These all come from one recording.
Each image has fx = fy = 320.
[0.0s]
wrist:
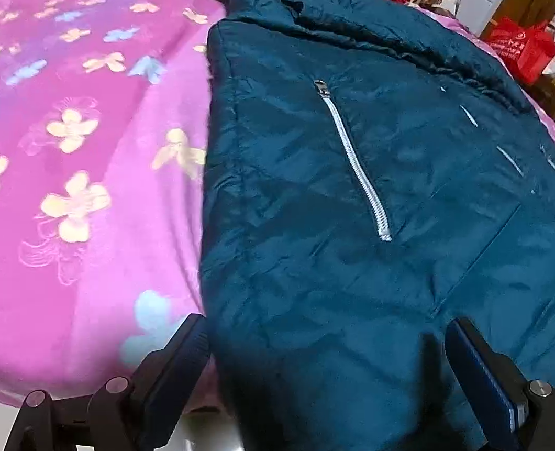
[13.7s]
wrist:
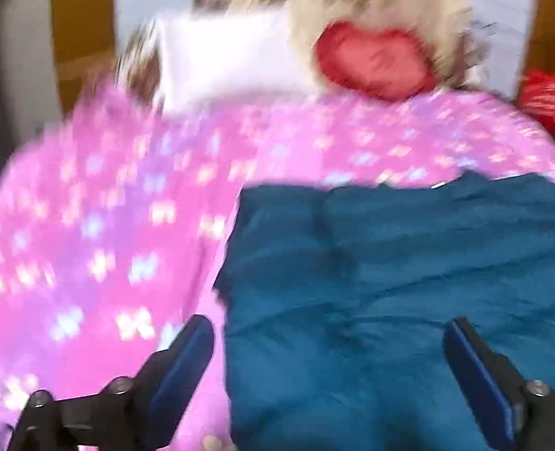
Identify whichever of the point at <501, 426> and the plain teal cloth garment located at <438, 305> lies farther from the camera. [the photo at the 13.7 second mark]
plain teal cloth garment located at <438, 305>
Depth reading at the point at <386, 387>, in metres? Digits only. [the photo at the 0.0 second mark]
0.108
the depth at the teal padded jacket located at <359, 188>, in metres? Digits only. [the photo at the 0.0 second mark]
0.173
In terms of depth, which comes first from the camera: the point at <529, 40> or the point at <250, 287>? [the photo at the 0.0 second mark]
point at <250, 287>
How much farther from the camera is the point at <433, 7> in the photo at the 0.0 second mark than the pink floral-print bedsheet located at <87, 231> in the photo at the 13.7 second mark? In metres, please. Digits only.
0.579
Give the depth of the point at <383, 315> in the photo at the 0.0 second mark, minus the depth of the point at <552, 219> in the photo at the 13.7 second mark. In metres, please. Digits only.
-0.147
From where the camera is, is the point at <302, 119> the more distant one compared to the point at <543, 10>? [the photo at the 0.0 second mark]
no
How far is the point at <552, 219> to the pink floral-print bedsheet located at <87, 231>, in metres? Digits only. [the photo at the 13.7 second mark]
0.589
